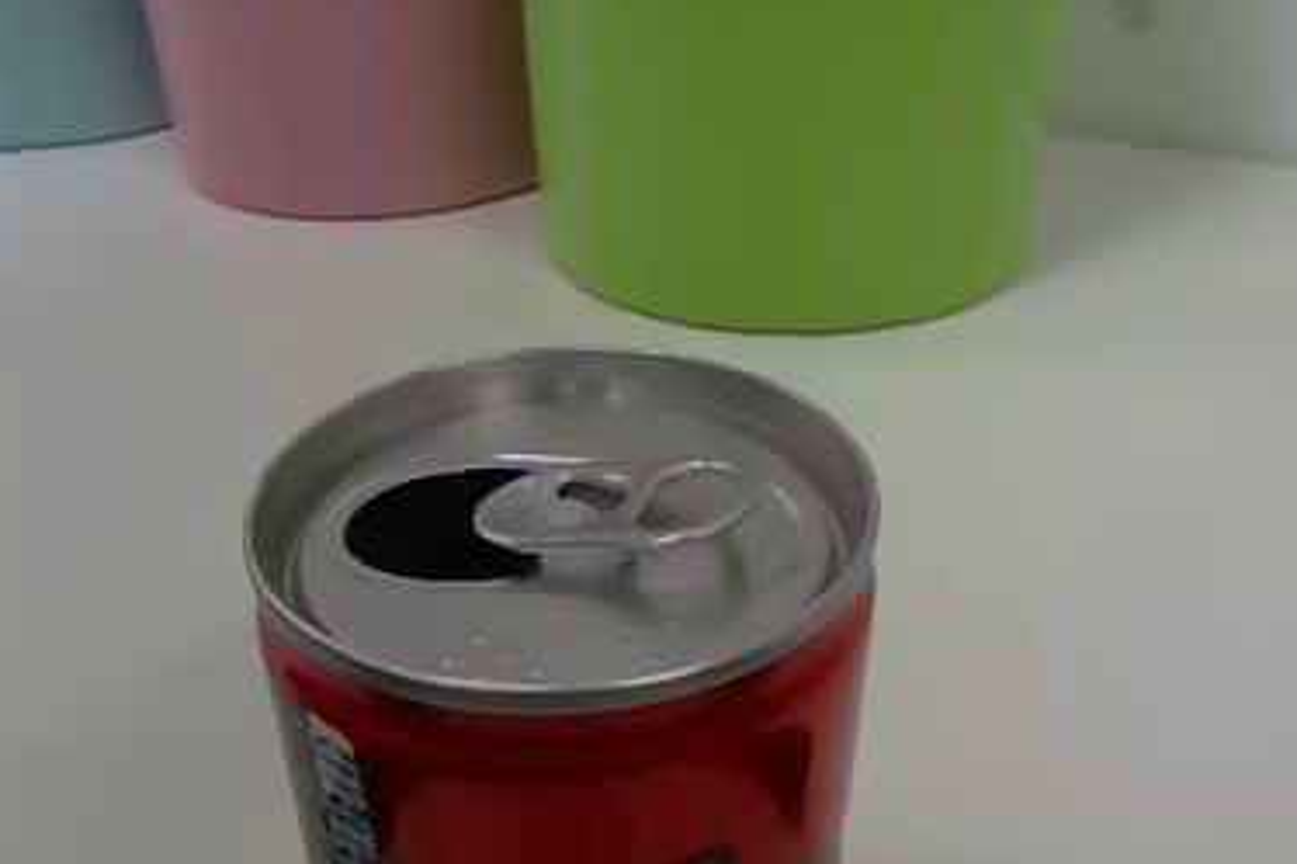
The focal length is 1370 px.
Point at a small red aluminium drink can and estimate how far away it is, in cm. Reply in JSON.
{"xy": [570, 726], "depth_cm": 9.7}
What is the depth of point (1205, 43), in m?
0.466
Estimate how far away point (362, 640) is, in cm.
10.5
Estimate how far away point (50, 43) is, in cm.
49.3
